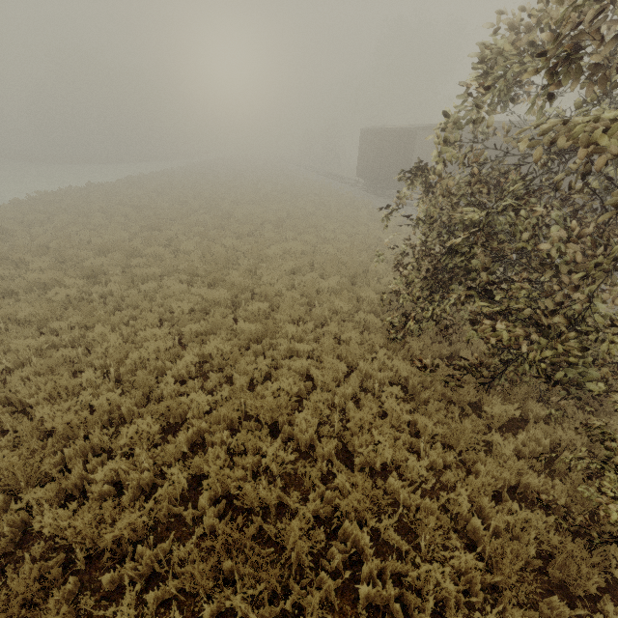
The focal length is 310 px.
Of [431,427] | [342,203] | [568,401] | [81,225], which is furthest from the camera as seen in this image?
[342,203]

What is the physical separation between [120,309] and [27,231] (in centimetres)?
1071

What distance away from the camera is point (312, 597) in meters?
3.65

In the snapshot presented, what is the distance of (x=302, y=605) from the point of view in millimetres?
3645

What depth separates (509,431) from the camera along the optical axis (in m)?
5.95

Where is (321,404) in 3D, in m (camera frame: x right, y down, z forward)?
(0.22, 1.76, 5.72)

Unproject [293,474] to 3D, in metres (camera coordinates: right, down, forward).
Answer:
(-0.26, 2.71, 5.05)

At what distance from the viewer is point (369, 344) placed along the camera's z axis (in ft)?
26.5

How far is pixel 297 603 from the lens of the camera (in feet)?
12.0

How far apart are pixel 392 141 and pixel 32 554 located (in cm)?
2456

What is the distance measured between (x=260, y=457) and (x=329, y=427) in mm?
1475

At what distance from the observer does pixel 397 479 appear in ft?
15.9

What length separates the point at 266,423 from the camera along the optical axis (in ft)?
19.4

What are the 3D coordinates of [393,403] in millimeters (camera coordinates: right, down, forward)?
(1541, 1717, 5637)

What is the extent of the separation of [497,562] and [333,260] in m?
9.96

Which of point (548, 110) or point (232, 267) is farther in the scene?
point (232, 267)

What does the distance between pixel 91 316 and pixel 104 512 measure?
606 centimetres

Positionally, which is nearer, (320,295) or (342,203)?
(320,295)

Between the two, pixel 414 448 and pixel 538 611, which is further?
pixel 414 448

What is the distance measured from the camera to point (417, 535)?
4332 millimetres

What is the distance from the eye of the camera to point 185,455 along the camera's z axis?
5.29 metres

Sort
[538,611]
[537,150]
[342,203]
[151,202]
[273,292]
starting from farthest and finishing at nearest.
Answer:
1. [342,203]
2. [151,202]
3. [273,292]
4. [538,611]
5. [537,150]
